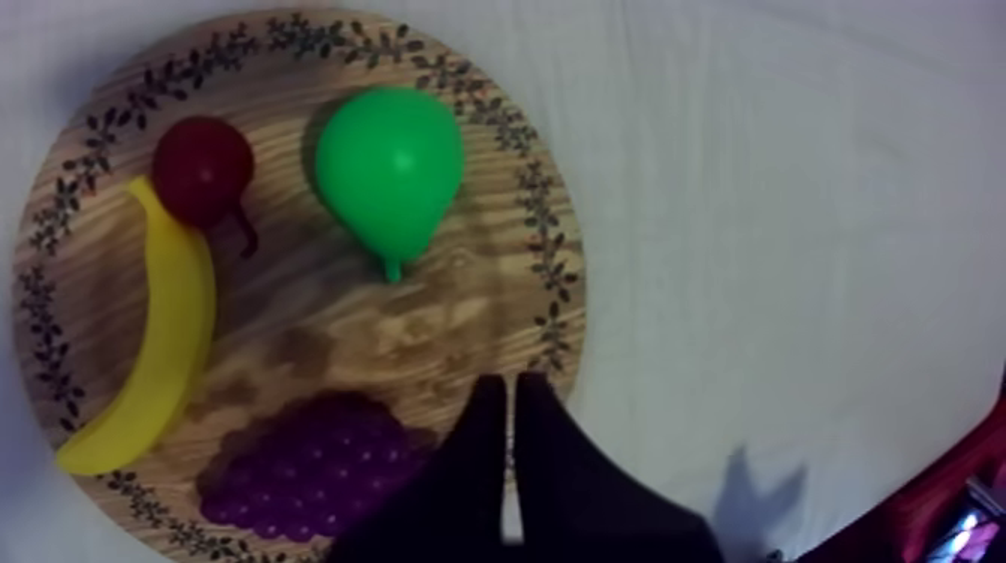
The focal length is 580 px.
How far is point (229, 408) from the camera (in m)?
0.286
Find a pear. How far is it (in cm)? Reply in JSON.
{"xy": [391, 162], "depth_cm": 24.0}
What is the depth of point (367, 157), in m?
0.239
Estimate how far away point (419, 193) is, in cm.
25.0
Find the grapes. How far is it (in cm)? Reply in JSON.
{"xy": [307, 463], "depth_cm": 26.6}
